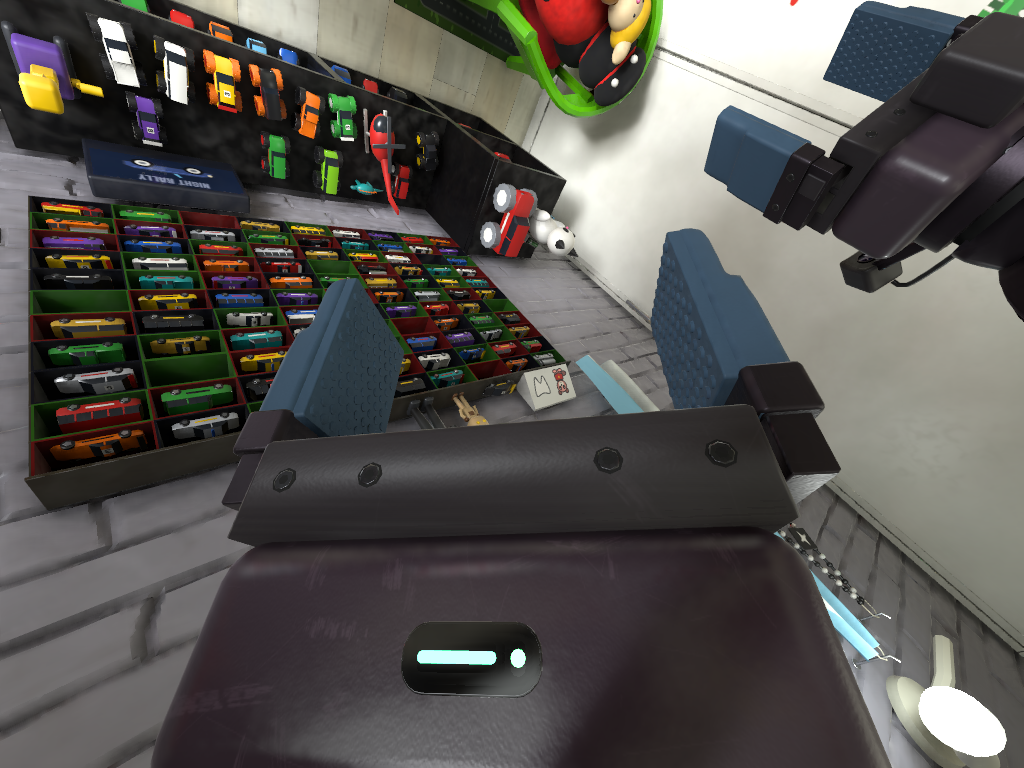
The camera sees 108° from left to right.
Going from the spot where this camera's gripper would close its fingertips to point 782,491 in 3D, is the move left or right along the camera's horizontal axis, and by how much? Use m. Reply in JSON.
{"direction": "right", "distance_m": 0.040}

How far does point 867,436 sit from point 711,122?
1062 millimetres

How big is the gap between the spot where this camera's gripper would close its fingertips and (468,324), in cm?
80.3

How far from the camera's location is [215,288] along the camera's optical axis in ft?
2.278

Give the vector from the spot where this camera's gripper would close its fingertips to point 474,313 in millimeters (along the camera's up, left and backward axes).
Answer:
(152, 96, -821)

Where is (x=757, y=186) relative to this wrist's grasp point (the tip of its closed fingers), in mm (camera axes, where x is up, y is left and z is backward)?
(87, -143, -89)

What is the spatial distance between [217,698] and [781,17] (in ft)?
5.385

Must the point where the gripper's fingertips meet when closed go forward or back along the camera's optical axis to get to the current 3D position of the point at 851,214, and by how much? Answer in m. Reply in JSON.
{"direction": "forward", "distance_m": 0.070}

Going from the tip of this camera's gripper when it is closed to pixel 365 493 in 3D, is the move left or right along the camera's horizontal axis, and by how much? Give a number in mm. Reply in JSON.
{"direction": "left", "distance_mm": 27}

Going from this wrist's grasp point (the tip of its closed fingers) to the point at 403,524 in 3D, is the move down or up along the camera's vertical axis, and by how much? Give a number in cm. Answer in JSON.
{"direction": "down", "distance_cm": 5.2}

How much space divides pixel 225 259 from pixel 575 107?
1.118 meters

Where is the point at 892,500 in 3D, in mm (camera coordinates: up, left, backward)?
(-325, -1062, -1038)

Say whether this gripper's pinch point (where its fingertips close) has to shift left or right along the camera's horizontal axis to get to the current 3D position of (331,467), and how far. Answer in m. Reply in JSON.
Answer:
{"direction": "left", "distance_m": 0.035}

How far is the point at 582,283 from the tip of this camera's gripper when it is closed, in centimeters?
152.3

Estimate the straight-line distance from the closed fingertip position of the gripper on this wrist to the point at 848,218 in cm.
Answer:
20.4

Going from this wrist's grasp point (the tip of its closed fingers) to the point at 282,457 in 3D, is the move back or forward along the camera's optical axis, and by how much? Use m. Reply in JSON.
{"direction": "back", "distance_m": 0.053}

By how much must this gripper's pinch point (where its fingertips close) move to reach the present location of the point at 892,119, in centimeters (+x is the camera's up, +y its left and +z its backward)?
(9.7, -18.0, -4.8)

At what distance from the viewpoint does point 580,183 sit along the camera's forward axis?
1573 millimetres

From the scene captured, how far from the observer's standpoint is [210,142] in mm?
937

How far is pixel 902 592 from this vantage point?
36.57 inches
